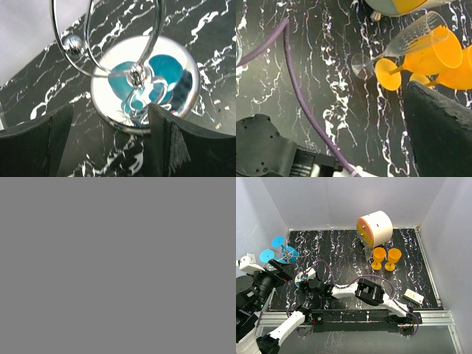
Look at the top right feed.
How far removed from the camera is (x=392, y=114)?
0.777 m

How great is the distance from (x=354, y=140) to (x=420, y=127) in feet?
1.866

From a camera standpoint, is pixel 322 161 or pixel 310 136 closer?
pixel 322 161

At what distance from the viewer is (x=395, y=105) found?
2.591 ft

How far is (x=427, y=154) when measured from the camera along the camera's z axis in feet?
0.424

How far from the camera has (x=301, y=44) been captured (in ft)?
2.249

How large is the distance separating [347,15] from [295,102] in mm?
254

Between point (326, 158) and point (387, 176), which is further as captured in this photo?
point (387, 176)

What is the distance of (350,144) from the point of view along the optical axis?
68.8 cm

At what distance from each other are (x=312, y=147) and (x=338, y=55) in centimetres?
20.3

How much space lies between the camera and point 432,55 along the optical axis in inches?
26.04

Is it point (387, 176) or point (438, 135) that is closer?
point (438, 135)

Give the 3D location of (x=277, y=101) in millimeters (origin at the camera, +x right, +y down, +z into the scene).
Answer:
(-135, 22, 619)

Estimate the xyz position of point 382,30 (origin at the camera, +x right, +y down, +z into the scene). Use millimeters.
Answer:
(67, -136, 839)

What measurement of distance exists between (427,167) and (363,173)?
0.284 metres

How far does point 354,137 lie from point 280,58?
208 mm

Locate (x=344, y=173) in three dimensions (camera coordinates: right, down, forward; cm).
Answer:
(-1.2, 9.3, 40.4)

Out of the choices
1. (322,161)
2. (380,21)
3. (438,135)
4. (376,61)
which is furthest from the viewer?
(380,21)

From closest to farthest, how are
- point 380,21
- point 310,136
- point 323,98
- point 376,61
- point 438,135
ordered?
point 438,135 → point 310,136 → point 323,98 → point 376,61 → point 380,21

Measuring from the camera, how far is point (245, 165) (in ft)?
1.061

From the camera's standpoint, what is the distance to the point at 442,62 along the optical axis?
65.9 centimetres

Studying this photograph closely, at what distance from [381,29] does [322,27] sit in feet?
0.561

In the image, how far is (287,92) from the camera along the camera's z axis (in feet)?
2.087
